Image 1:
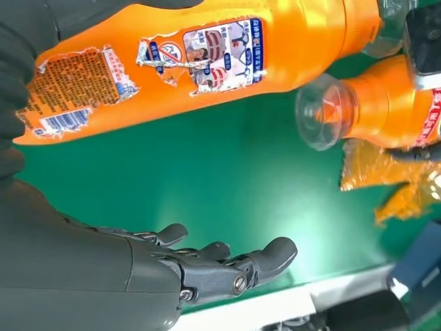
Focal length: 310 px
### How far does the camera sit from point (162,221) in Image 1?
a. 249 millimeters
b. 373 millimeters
b

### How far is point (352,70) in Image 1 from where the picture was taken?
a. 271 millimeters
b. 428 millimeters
a

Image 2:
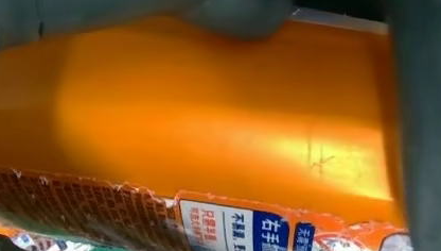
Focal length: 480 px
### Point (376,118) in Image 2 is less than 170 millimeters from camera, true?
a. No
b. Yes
b

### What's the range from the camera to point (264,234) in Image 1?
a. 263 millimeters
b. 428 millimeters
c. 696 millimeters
b

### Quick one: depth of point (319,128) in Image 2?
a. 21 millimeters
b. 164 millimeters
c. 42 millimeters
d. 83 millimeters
d

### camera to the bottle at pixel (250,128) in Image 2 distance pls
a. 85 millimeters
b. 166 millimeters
a

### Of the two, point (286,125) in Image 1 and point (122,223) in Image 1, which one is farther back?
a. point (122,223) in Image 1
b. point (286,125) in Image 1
a

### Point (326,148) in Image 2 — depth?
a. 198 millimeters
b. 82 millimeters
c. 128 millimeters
b

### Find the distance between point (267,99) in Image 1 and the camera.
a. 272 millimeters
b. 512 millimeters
a

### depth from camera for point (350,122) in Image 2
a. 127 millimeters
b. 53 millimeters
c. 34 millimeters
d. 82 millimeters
d

